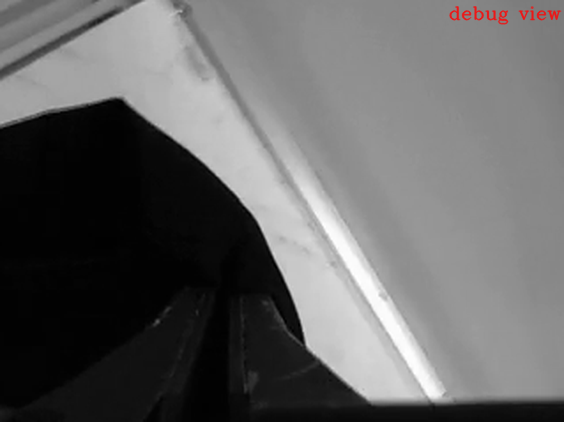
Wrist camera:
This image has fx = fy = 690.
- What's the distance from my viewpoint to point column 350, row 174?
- 0.472 meters.
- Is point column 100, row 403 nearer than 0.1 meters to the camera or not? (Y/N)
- Y.
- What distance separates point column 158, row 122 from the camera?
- 0.470 meters.
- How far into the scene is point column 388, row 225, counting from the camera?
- 0.478 meters.
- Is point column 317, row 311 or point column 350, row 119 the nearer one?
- Point column 350, row 119.
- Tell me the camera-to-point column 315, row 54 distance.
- 0.422 meters.
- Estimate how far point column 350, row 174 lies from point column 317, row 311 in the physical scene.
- 0.111 meters.
